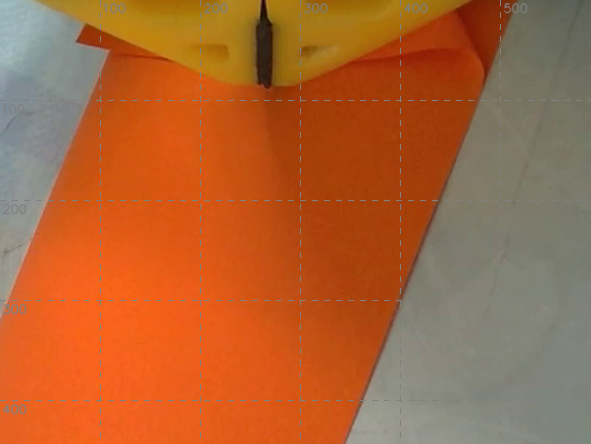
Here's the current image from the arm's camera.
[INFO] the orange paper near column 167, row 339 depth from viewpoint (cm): 9.1
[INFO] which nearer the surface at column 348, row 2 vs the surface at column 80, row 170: surface at column 348, row 2
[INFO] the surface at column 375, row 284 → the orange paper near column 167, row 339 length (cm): 3.8
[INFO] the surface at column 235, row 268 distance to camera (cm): 8.5
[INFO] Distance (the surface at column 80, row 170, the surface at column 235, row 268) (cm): 6.2
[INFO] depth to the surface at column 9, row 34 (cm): 22.9
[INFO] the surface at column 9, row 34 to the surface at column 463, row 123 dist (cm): 21.4
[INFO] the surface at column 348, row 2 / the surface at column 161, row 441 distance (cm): 6.4
